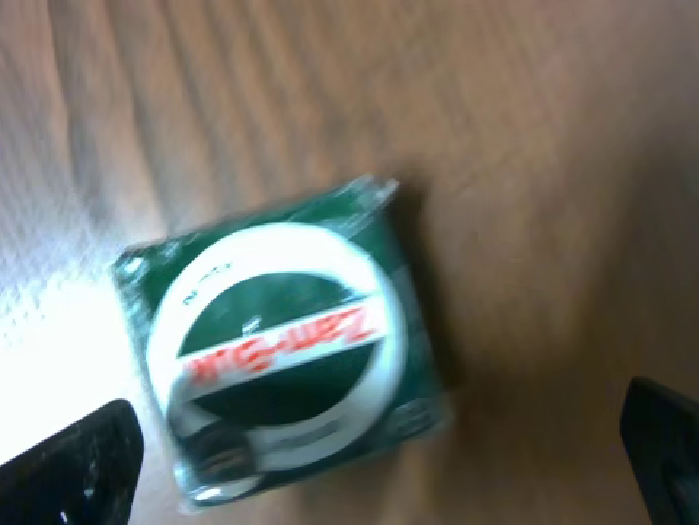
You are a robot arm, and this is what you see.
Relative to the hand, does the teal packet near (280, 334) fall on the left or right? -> Left, as far as I can tell.
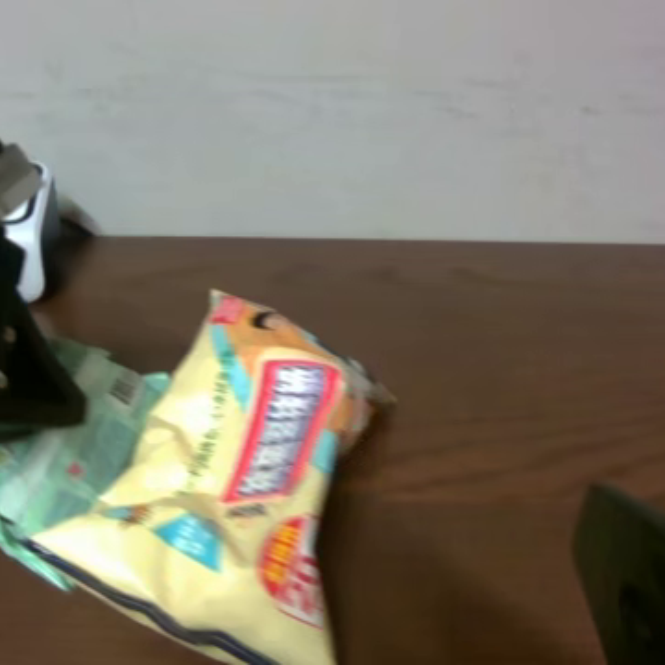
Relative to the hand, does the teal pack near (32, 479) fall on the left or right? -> Left, as far as I can tell.
